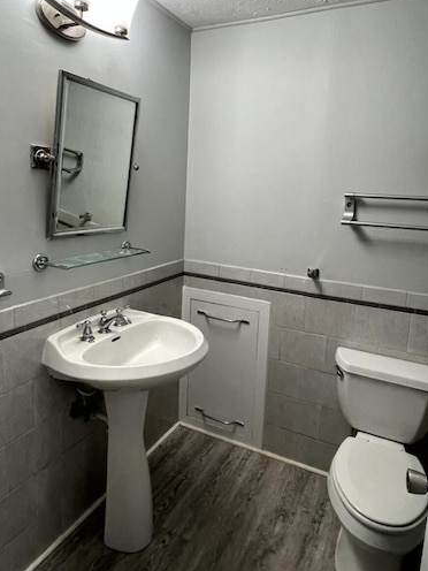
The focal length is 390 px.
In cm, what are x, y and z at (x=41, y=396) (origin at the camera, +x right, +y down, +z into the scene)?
(-64, 39, 146)

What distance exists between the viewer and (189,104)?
2043 millimetres

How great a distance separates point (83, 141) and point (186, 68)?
92cm

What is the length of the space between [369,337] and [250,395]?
73 cm

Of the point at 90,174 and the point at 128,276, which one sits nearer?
the point at 90,174

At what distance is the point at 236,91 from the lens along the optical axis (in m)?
1.92

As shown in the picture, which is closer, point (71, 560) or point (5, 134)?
point (5, 134)

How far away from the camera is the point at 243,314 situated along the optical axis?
2.14 metres

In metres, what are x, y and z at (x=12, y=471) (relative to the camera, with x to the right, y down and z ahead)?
(-0.70, 0.62, 1.40)

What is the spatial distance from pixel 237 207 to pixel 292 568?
5.15 feet

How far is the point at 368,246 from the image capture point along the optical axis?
1.80 metres

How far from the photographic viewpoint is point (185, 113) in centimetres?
203

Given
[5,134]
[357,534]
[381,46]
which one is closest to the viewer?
[5,134]

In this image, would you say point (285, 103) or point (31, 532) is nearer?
point (31, 532)

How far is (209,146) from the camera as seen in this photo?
2.05 meters

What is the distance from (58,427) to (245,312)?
105 cm

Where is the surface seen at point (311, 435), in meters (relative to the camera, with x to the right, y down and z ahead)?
(0.49, 0.75, 2.11)

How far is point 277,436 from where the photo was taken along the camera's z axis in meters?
2.20

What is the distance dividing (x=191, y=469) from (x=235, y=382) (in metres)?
0.48

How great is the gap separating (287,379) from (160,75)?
166 cm

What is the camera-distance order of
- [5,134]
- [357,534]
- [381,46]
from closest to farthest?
1. [5,134]
2. [357,534]
3. [381,46]

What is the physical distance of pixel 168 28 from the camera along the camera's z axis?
1.78 m

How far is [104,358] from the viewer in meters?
1.55
